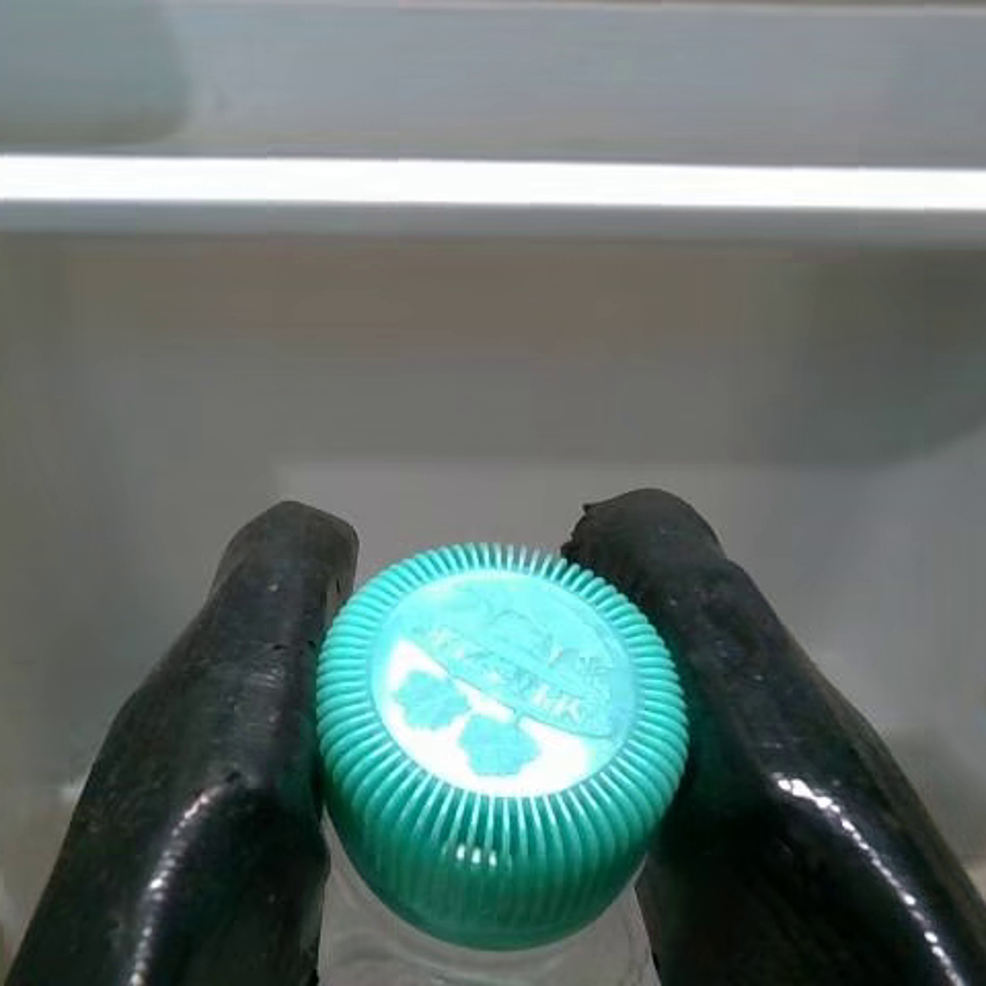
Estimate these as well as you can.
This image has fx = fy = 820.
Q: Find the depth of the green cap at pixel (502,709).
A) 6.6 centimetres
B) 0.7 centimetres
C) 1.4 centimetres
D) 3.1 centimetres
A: A
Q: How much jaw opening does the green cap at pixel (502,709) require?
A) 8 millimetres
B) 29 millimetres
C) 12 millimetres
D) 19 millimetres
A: B
